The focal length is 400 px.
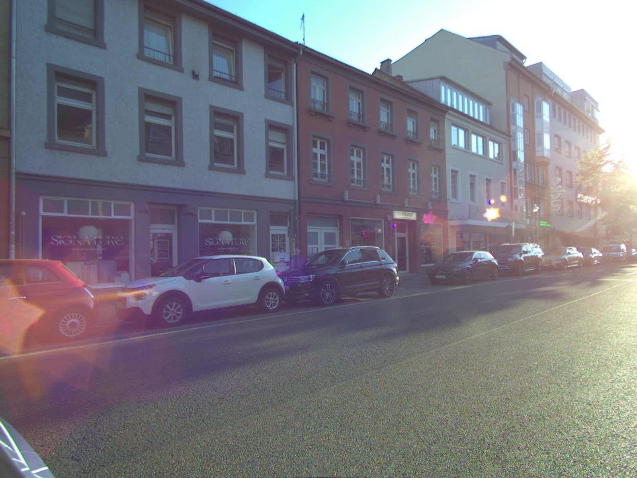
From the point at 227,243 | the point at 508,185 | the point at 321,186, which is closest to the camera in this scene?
the point at 227,243

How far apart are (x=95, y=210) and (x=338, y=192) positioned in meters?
9.88

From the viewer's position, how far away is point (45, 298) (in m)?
7.03

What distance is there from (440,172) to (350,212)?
860 centimetres

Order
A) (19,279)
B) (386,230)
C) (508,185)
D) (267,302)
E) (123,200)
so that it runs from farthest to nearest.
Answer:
1. (508,185)
2. (386,230)
3. (123,200)
4. (267,302)
5. (19,279)

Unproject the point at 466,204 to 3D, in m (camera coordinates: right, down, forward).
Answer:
(9.73, -2.23, 26.07)

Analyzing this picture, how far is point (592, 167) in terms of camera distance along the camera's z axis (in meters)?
35.4

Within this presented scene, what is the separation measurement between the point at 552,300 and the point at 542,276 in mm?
11677

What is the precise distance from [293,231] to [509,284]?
9679mm

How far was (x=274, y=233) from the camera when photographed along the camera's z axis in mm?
15744

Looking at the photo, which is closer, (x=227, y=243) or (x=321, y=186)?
(x=227, y=243)

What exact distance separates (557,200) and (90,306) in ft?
129

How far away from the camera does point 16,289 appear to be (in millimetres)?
6787

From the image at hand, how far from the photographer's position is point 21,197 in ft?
33.6

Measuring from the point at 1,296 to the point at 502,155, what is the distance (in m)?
31.4

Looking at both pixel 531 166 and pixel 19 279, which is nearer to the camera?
pixel 19 279

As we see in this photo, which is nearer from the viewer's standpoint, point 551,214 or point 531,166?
point 531,166

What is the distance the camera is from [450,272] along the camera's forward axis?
17.1 meters

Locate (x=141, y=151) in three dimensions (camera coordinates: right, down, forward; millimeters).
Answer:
(-5402, -2587, 12216)

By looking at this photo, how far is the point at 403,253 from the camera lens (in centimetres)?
2268

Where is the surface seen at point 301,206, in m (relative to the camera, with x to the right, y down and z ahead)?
(-0.71, -1.28, 16.34)

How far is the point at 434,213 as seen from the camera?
23.3 m

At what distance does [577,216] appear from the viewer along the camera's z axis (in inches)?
1679
